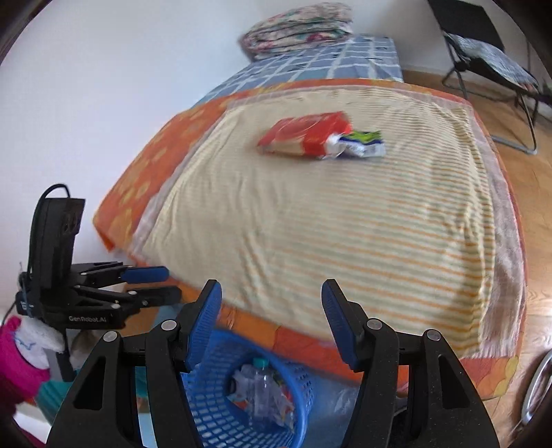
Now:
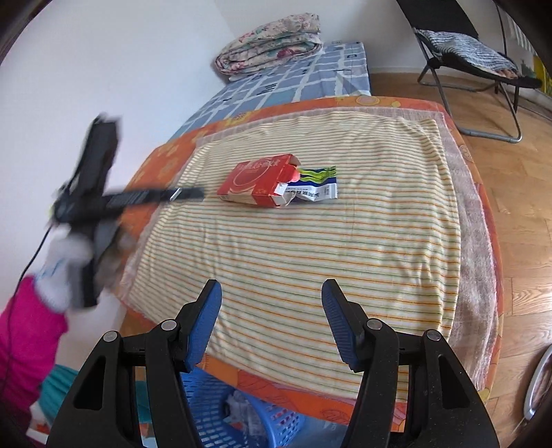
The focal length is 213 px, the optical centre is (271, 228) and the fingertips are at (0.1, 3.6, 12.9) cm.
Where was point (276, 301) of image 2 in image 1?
[326, 247]
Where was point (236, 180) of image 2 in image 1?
[281, 131]
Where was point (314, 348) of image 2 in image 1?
[368, 298]
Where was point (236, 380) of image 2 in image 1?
[273, 340]
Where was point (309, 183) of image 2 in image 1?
[356, 141]
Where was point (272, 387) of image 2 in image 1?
[317, 347]
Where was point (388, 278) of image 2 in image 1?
[436, 232]
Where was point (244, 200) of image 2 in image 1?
[290, 150]
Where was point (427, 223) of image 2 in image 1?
[465, 190]
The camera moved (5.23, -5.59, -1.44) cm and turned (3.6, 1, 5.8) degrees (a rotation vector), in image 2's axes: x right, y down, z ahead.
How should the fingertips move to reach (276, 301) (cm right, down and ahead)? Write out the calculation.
Same point in image 1: (326, 247)
Lens distortion: small
Corrected for the turn = (326, 247) rotated by (-3.6, -1, -5.8) degrees = (325, 255)
Shift in x = 325 - 276 = 49 px
Pixels from centre = 325 - 271 = 54 px
Depth = (focal length * move right - pixels from centre * move ahead) / shift = (213 * 5.23 - 54 * (-1.44)) / 49 = (1113.99 - (-77.76)) / 49 = 1191.75 / 49 = 24.3 cm
Right of the camera ≈ 0.6 cm
Down from the camera ≈ 8.6 cm
Offset = (right, down, depth) - fingertips = (0.6, 8.6, 24.3) - (0.1, 3.6, 12.9) = (0.5, 5.0, 11.4) cm
If I closed now, would that point be between the fingertips? no
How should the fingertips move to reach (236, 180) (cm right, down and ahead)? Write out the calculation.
Same point in image 1: (281, 131)
Lens distortion: too large to triangulate
Estimated depth ≈ 33.8 cm
Right of the camera ≈ -5.7 cm
Down from the camera ≈ -7.9 cm
Offset = (right, down, depth) - fingertips = (-5.7, -7.9, 33.8) - (0.1, 3.6, 12.9) = (-5.8, -11.5, 20.9) cm
If I closed now, would that point be between the fingertips? no
